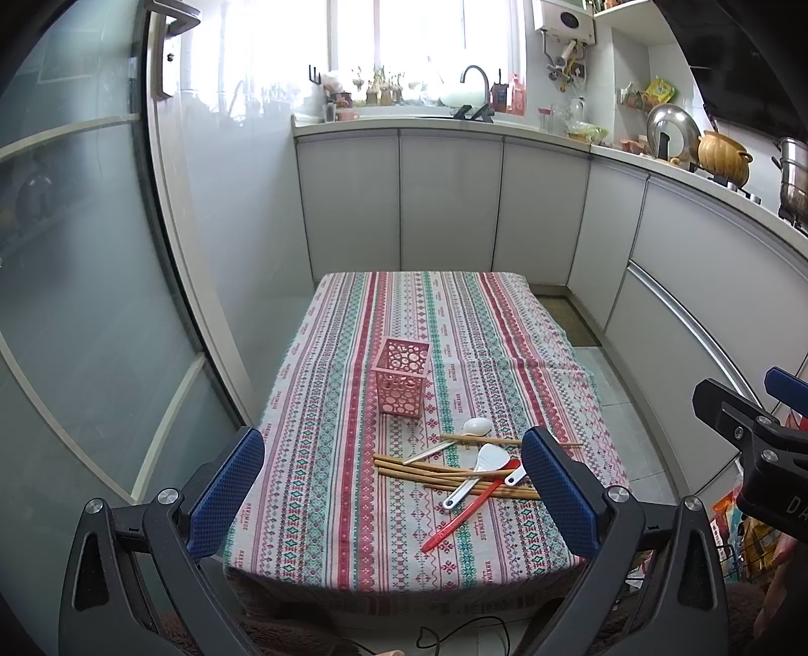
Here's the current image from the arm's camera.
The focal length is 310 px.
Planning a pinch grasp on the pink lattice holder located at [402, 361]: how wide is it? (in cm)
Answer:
7.4cm.
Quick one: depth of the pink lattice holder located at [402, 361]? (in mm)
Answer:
504mm.
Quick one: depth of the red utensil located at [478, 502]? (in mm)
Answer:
360mm.
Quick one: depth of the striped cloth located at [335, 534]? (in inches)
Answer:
13.1in.
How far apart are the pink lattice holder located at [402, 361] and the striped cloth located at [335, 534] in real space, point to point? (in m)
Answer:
0.286m.
